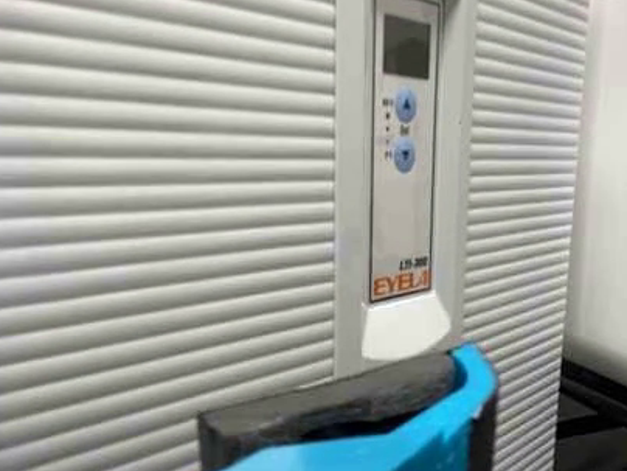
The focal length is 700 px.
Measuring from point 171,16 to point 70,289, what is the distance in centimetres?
7.7

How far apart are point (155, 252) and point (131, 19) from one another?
6.1 centimetres

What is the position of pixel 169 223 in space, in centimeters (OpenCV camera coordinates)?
(-4.0, -0.3, 20.0)

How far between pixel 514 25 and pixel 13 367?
0.802 feet

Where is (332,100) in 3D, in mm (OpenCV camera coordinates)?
(7, -45, 237)

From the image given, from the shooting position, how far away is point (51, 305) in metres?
0.18

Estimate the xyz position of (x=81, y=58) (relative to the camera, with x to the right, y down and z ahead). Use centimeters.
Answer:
(-5.7, -4.3, 18.1)

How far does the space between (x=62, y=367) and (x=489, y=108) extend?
205 millimetres

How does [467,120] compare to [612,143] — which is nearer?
[467,120]

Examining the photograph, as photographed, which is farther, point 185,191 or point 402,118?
point 402,118

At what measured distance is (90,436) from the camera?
19.1 cm

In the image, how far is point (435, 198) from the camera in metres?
0.28

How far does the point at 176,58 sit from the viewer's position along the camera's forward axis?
0.20 m

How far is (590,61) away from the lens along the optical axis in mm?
397

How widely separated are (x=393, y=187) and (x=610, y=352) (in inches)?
8.33

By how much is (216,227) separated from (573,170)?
23.1cm

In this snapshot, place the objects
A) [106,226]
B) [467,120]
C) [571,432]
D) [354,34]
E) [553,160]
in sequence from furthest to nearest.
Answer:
[571,432], [553,160], [467,120], [354,34], [106,226]

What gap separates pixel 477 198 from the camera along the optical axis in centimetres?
30.4

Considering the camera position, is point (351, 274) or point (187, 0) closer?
point (187, 0)

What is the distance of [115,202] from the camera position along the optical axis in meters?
0.19

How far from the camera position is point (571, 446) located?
61.2cm

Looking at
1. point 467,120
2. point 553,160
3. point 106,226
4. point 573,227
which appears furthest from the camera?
point 573,227

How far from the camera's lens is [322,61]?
0.763 ft
